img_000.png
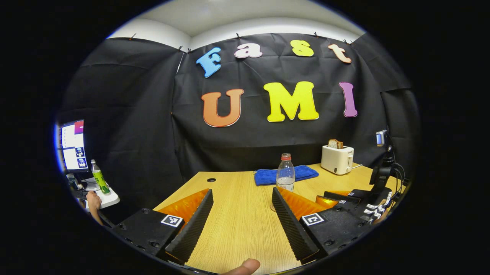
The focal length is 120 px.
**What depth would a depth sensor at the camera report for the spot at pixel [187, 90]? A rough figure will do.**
76cm

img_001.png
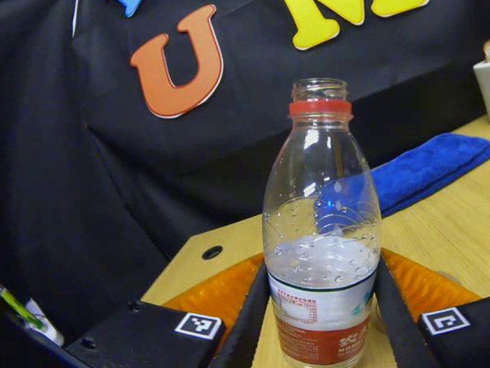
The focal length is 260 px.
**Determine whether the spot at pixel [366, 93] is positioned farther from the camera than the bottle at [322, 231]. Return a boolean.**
true

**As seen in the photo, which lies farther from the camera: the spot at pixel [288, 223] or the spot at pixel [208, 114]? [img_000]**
the spot at pixel [208, 114]

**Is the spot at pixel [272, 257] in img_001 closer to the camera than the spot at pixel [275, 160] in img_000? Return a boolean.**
true

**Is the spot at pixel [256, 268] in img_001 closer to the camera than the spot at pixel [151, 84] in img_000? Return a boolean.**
true

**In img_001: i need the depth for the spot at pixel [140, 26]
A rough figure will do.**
58cm

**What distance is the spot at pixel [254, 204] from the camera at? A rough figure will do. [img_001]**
63cm

